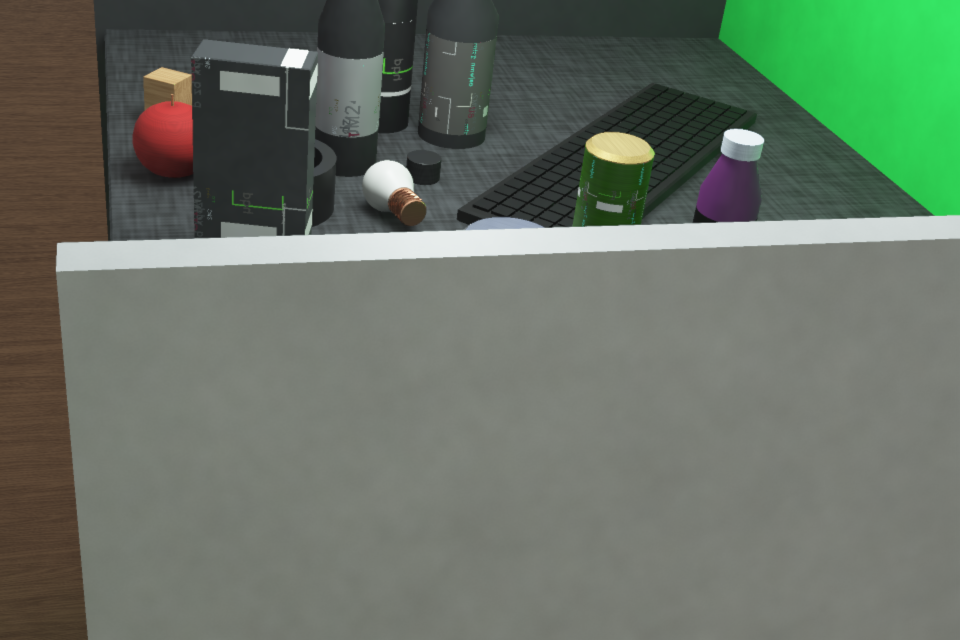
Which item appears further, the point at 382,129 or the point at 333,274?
the point at 382,129

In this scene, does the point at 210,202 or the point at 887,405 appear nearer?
the point at 887,405

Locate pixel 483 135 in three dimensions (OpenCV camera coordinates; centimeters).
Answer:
(0.4, -18.8, 124.4)

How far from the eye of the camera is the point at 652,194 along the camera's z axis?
1152 mm

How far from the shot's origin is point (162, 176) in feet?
3.633

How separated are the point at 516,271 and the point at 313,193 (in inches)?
23.94

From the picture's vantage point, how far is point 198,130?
3.044 feet

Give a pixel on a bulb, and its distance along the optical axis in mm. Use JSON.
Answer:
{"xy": [393, 192], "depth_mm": 1056}

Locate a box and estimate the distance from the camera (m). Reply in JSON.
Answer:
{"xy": [253, 139], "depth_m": 0.930}

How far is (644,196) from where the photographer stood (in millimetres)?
945

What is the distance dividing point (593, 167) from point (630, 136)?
47mm

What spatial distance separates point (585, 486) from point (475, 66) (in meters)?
0.736

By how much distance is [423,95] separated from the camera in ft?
4.004

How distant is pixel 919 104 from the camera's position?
1.227 meters

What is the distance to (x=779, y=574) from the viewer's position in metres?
0.590

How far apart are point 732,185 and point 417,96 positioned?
50.9 cm

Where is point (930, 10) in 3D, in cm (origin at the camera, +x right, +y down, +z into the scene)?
(44.3, -30.4, 120.3)

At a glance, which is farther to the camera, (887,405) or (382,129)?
(382,129)

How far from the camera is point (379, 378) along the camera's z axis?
46.6cm
